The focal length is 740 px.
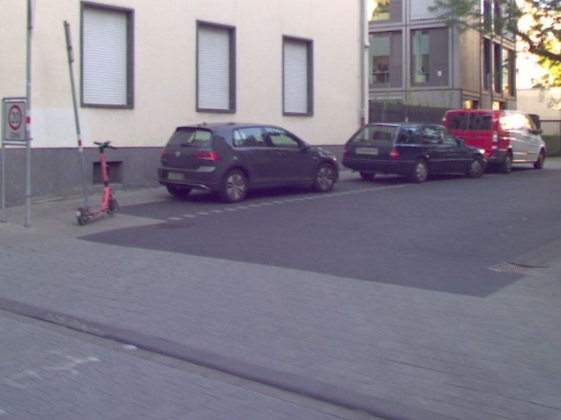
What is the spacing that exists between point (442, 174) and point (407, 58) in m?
21.0

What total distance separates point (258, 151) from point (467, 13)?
19062 millimetres

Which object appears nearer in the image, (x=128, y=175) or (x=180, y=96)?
(x=128, y=175)

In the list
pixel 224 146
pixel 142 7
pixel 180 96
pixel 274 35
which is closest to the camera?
pixel 224 146

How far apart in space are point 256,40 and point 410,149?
182 inches

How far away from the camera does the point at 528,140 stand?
23.2 meters

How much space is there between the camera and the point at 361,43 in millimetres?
21808

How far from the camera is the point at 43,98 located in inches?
530

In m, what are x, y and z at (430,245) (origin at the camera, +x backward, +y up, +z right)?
(-9.01, -0.40, 1.80)

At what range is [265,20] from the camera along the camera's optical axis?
18380 millimetres

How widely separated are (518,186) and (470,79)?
22523 mm

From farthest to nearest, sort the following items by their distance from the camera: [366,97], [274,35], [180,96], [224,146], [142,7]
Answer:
1. [366,97]
2. [274,35]
3. [180,96]
4. [142,7]
5. [224,146]

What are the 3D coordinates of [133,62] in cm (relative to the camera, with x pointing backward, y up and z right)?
(-1508, 299, -306)

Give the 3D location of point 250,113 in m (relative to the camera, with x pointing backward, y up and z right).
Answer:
(-18.10, 2.34, -0.74)

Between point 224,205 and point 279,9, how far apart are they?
7.30m

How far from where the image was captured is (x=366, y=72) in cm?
2217

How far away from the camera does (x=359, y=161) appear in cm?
1780

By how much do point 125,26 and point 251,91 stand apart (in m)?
4.00

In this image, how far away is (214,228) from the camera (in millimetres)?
11044

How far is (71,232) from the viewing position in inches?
419

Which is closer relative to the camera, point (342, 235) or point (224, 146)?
point (342, 235)

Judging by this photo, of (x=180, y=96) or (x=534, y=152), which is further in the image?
(x=534, y=152)

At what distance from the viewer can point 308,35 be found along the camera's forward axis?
65.0 feet
